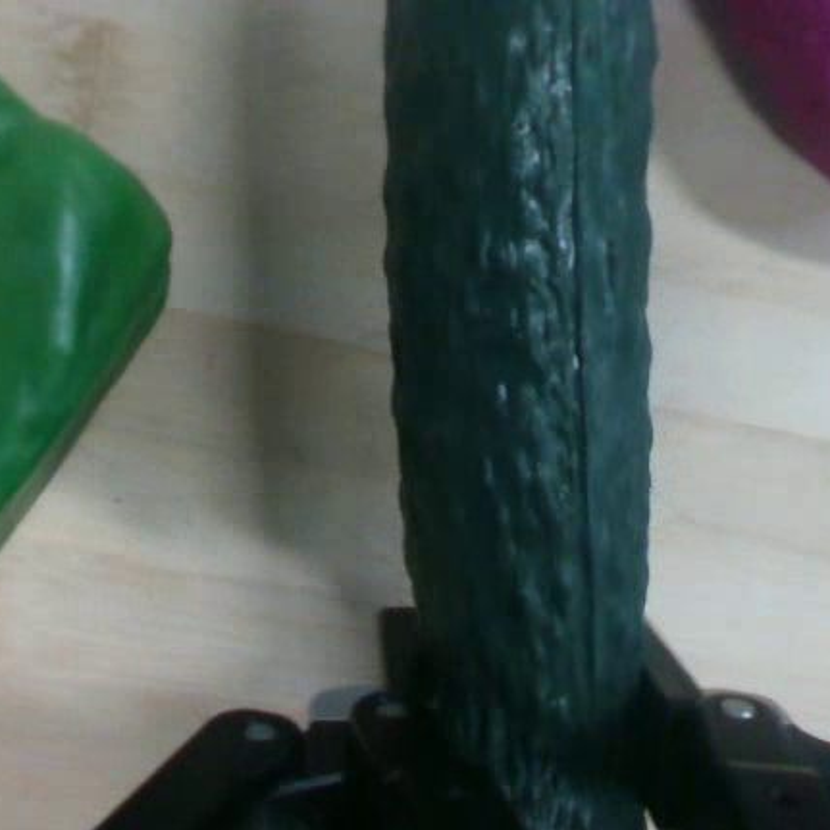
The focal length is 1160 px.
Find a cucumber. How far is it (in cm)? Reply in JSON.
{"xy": [526, 386], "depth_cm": 13.6}
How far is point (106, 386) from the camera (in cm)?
20.2
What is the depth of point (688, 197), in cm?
23.6
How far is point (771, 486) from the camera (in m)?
0.25
